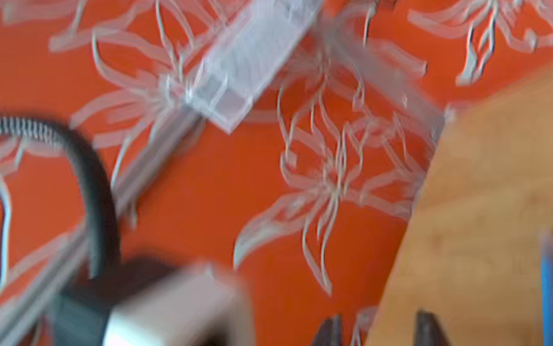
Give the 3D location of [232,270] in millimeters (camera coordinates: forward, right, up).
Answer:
(701, -56, -133)

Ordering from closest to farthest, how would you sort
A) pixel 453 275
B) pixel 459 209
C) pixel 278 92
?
pixel 453 275 → pixel 459 209 → pixel 278 92

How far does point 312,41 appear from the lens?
83.4 centimetres

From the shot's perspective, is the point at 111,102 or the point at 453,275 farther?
the point at 111,102

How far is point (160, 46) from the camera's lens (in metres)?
0.742

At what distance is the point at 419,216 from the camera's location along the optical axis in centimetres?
72.9

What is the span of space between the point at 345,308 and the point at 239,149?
30.9cm

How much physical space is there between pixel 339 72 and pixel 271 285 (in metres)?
0.397

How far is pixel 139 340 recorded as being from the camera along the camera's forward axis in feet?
0.377

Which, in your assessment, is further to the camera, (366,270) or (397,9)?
(366,270)

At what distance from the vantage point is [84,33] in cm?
71.1

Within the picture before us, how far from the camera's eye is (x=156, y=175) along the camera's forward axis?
698 mm

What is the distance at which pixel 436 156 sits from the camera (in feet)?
2.611

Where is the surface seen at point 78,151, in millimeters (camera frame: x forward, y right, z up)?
(186, -73, 10)

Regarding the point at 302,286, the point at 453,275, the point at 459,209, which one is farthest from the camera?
the point at 302,286

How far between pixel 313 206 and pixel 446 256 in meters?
0.253

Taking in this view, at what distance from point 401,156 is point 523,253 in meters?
0.409

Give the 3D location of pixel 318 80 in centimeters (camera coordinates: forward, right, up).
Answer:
(81.9, 8.5, 17.4)

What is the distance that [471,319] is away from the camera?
0.483 meters

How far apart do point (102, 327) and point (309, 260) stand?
630mm

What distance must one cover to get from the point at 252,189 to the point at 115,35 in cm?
31.9

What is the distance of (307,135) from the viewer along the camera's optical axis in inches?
30.92
